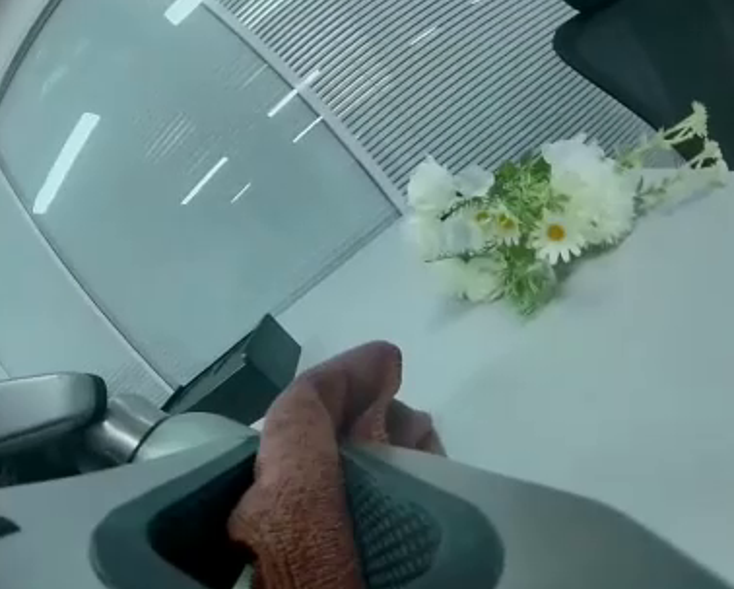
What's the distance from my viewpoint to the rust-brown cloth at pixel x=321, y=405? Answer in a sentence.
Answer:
From where the picture was taken, the rust-brown cloth at pixel x=321, y=405 is about 0.100m away.
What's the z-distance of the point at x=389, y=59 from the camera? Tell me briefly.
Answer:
The depth of the point at x=389, y=59 is 0.723m.
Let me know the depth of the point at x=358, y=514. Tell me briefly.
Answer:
The depth of the point at x=358, y=514 is 0.079m.
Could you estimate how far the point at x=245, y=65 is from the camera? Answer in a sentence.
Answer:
The image puts the point at x=245, y=65 at a depth of 0.687m.
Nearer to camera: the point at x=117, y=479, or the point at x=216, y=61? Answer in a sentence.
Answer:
Weighing the point at x=117, y=479 against the point at x=216, y=61 for camera distance, the nearer is the point at x=117, y=479.
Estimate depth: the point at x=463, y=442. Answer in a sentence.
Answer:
The distance from the camera to the point at x=463, y=442 comes out to 0.151m.
